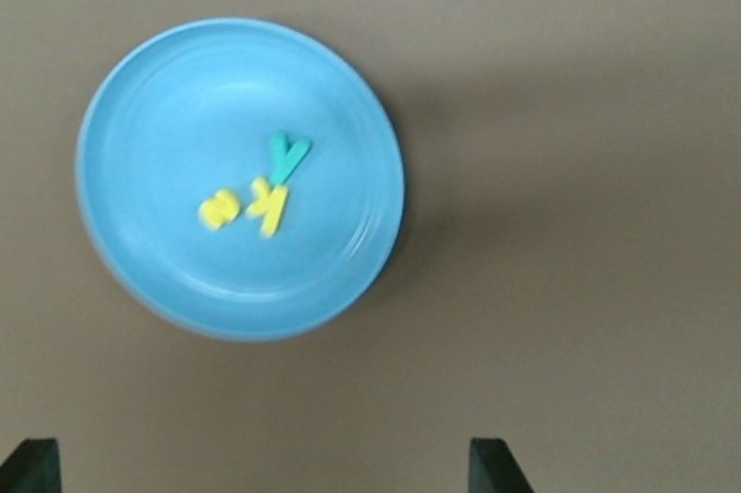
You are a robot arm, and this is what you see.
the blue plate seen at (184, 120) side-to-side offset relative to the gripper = 6.7 centimetres left
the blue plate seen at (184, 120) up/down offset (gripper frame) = 8.3 centimetres up
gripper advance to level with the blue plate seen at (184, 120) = 26.6 centimetres
